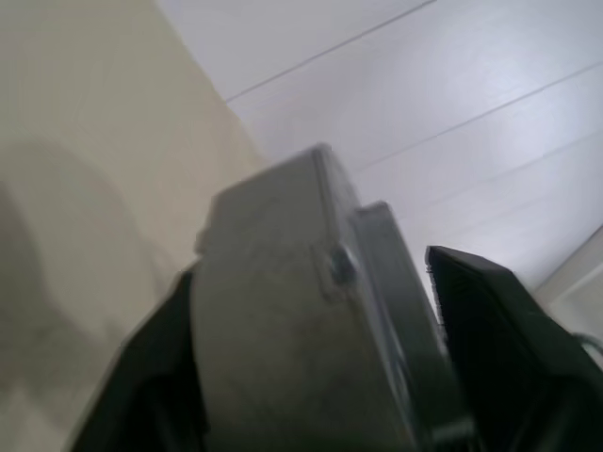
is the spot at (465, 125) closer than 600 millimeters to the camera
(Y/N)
N.
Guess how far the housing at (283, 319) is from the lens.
Around 62 millimeters.
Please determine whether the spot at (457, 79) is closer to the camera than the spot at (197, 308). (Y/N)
N.
